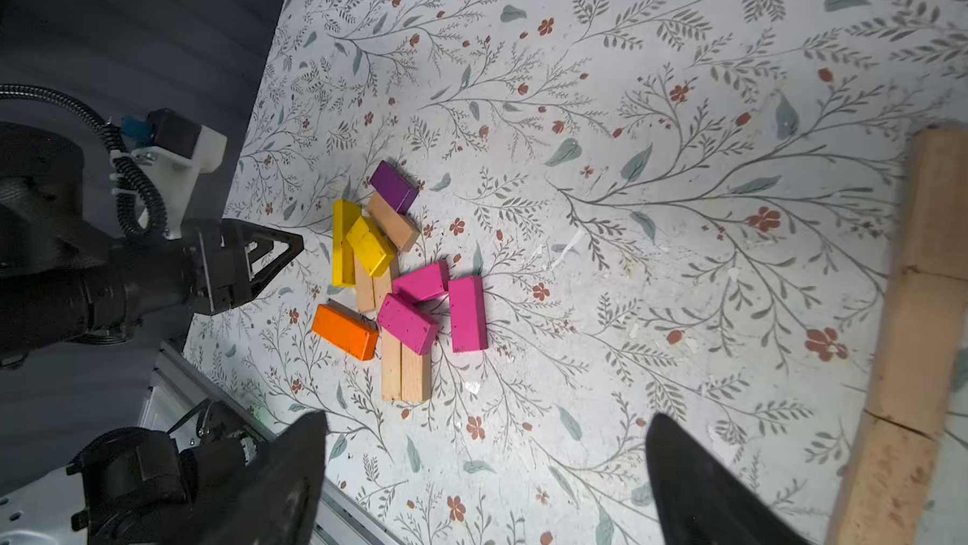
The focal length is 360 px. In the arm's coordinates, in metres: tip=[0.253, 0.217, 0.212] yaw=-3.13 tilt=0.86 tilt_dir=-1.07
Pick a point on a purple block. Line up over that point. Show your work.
Purple block: pixel (391, 183)
Spot straight below the gripper: (622, 373)
Gap right in the image ≈ -0.223 m
Gap up in the image ≈ 0.173 m
Image right, in the arm's axes = (cos(yaw), sin(yaw)) = (cos(-3.13), sin(-3.13)) = (-1.000, -0.012)
Image up, in the arm's axes = (-sin(yaw), cos(yaw)) = (0.012, -1.000)
Move = gap right × image right + gap up × image up = -0.223 × (-1.000, -0.012) + 0.173 × (0.012, -1.000) = (0.225, -0.170) m
Goal = tip + move = (0.253, 0.217) + (0.225, -0.170) = (0.478, 0.047) m
Length of the move = √(0.225² + (-0.170)²) = 0.282 m
Lined up already (within 0.02 m)? 0.282 ≥ 0.02, so no
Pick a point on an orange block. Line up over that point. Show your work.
Orange block: pixel (337, 324)
Spot straight below the gripper: (622, 373)
Gap right in the image ≈ -0.292 m
Gap up in the image ≈ 0.033 m
Image right, in the arm's axes = (cos(yaw), sin(yaw)) = (cos(-3.13), sin(-3.13)) = (-1.000, -0.012)
Image up, in the arm's axes = (-sin(yaw), cos(yaw)) = (0.012, -1.000)
Move = gap right × image right + gap up × image up = -0.292 × (-1.000, -0.012) + 0.033 × (0.012, -1.000) = (0.292, -0.029) m
Goal = tip + move = (0.253, 0.217) + (0.292, -0.029) = (0.545, 0.188) m
Length of the move = √(0.292² + (-0.029)²) = 0.293 m
Lined up already (within 0.02 m)? 0.293 ≥ 0.02, so no
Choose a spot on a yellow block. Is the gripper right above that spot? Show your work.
Yellow block: pixel (369, 243)
Spot straight below the gripper: (622, 373)
Gap right in the image ≈ -0.234 m
Gap up in the image ≈ 0.109 m
Image right, in the arm's axes = (cos(yaw), sin(yaw)) = (cos(-3.13), sin(-3.13)) = (-1.000, -0.012)
Image up, in the arm's axes = (-sin(yaw), cos(yaw)) = (0.012, -1.000)
Move = gap right × image right + gap up × image up = -0.234 × (-1.000, -0.012) + 0.109 × (0.012, -1.000) = (0.235, -0.106) m
Goal = tip + move = (0.253, 0.217) + (0.235, -0.106) = (0.488, 0.111) m
Length of the move = √(0.235² + (-0.106)²) = 0.258 m
Lined up (within 0.02 m)? 0.258 ≥ 0.02, so no
